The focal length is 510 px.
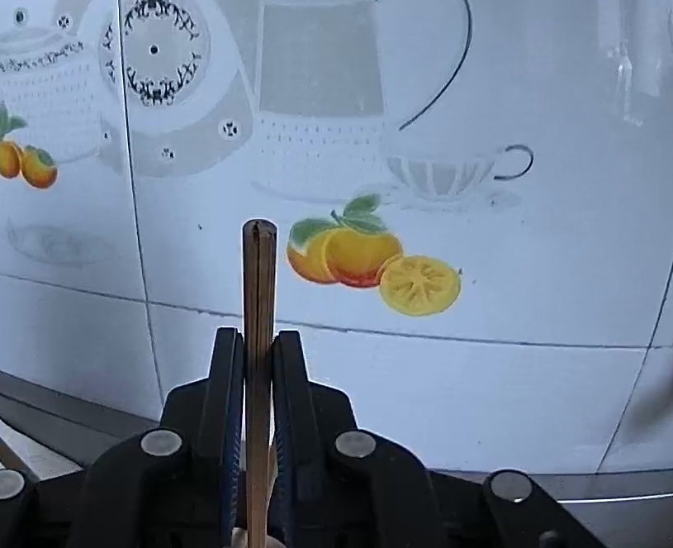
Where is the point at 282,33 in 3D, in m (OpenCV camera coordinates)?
(-0.025, -0.123, 0.239)

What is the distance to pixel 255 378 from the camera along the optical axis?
11.8cm

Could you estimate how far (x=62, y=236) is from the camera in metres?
0.317

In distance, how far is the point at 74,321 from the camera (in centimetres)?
34.8

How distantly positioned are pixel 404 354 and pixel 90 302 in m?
0.222

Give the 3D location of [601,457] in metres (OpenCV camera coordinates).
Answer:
(0.196, 0.137, 0.317)

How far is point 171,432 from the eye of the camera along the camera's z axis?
8.0cm

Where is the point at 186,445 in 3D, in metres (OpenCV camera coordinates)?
(-0.024, 0.029, 0.078)

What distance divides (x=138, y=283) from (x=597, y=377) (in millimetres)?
308

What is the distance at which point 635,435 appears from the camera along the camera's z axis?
30.5 cm

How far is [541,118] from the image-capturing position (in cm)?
23.7

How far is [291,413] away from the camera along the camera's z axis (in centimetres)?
9.2

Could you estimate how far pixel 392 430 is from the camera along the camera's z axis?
333 mm

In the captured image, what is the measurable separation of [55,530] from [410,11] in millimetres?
248

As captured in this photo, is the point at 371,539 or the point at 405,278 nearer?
the point at 371,539

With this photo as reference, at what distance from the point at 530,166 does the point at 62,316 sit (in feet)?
1.114

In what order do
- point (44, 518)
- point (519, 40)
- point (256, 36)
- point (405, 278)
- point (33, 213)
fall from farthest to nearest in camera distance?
point (33, 213)
point (405, 278)
point (256, 36)
point (519, 40)
point (44, 518)

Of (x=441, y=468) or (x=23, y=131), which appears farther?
(x=441, y=468)

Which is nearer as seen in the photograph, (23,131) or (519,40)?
(519,40)

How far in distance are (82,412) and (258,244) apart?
34.7cm

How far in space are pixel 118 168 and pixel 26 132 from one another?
81mm

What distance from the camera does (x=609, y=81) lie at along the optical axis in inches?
8.72

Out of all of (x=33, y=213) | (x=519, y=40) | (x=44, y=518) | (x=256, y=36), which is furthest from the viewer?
(x=33, y=213)
